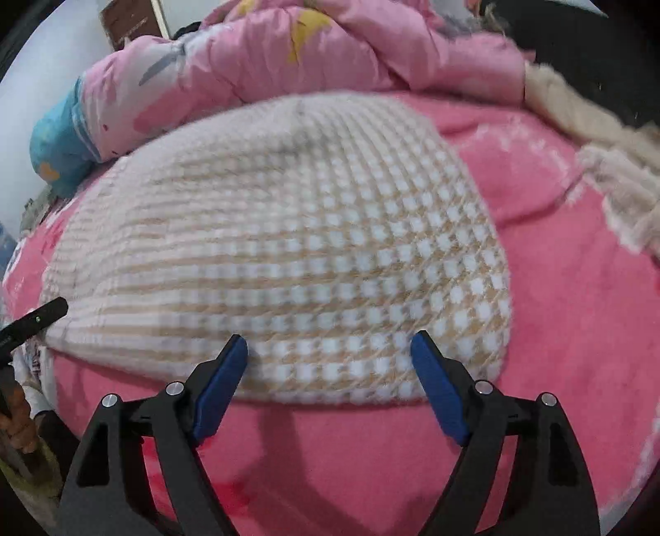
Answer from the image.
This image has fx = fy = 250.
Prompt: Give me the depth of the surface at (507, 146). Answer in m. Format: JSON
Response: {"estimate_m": 0.217}

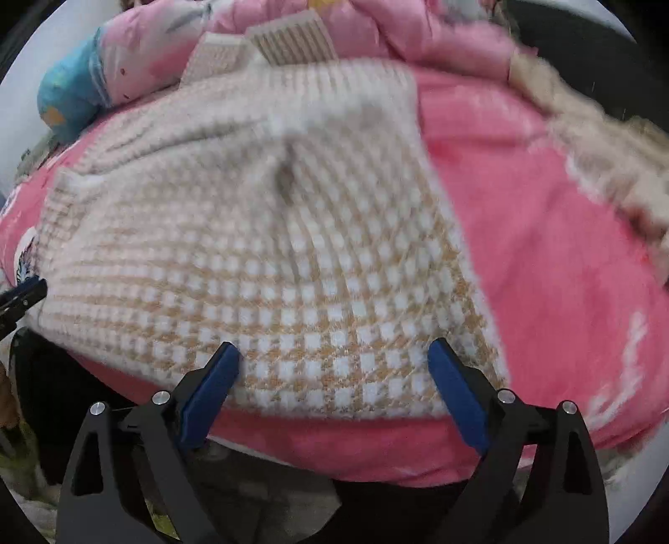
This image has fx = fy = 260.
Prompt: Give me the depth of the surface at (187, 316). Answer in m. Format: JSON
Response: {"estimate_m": 0.108}

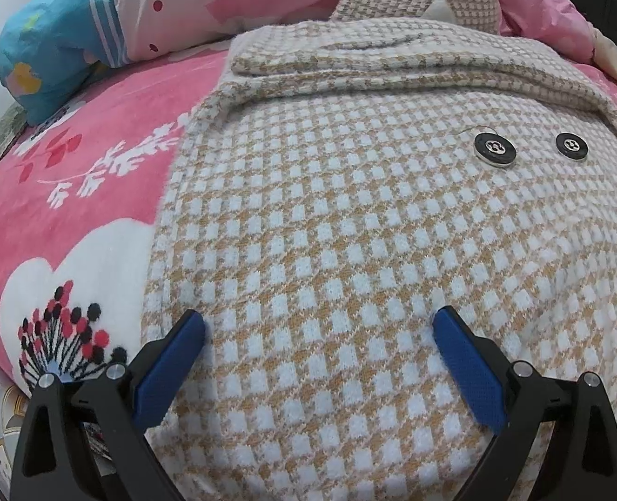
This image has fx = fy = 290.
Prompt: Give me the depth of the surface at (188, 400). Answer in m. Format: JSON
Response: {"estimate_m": 0.095}

